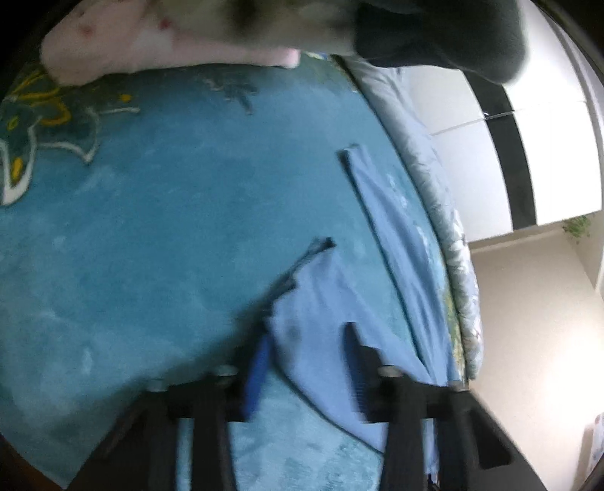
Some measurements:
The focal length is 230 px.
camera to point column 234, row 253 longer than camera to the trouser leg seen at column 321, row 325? no
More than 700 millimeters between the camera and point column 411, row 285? no
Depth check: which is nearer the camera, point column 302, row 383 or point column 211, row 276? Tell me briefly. point column 211, row 276
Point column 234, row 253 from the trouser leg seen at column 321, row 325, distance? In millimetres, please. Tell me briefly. Estimated: 66 millimeters.
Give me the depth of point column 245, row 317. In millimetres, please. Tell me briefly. Maybe 94 millimeters.
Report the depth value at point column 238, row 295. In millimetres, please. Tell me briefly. Around 93 millimeters.
